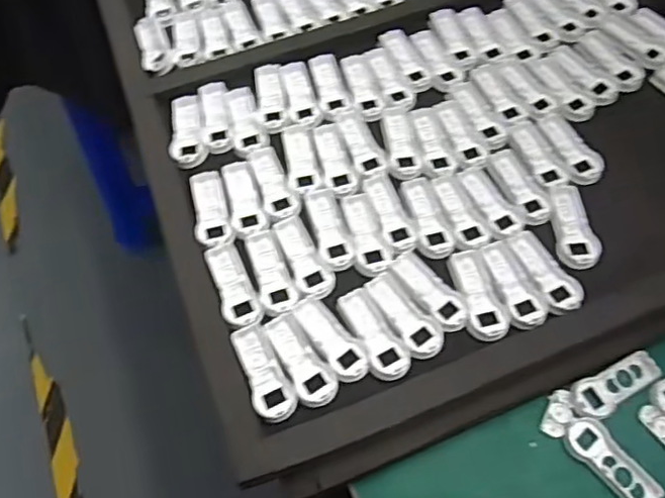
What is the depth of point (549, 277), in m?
0.39
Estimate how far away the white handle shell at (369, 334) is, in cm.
36.7
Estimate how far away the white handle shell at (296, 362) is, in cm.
36.2
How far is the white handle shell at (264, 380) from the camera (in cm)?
35.9
